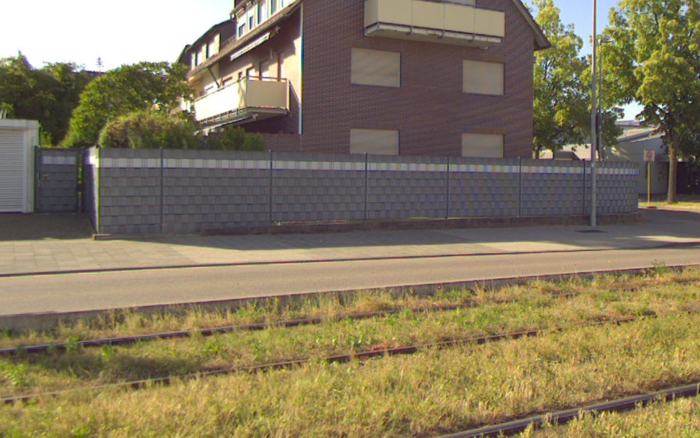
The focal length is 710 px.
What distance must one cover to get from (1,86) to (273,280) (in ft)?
153

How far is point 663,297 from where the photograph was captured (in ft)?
28.3

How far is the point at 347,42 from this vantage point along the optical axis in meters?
24.8

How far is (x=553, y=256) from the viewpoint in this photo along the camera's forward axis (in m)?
13.4

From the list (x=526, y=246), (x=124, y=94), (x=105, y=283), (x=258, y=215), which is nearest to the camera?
(x=105, y=283)

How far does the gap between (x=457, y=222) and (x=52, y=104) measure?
40094 millimetres

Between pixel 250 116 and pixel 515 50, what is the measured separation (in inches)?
422

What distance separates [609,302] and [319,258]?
6314mm

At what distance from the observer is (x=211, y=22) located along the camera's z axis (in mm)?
37428

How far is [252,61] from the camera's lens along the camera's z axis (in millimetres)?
29513

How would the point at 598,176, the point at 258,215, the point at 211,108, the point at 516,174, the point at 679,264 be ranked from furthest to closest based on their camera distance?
the point at 211,108, the point at 598,176, the point at 516,174, the point at 258,215, the point at 679,264

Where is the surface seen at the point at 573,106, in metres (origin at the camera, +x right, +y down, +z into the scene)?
(14.70, -7.05, 45.09)

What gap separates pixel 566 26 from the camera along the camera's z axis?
48.8 metres

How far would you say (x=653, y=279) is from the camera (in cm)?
1015

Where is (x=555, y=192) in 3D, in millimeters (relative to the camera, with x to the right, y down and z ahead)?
(6307, -765, 21154)

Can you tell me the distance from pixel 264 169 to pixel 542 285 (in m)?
9.31

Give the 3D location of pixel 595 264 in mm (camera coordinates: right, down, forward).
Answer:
(4167, 739, 11741)

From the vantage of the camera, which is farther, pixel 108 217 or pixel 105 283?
pixel 108 217

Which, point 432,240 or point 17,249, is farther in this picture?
point 432,240

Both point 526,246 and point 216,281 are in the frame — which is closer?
point 216,281

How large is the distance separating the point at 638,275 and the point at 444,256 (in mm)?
3773

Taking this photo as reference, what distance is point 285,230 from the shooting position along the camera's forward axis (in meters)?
17.3

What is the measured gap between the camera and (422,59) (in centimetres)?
2592
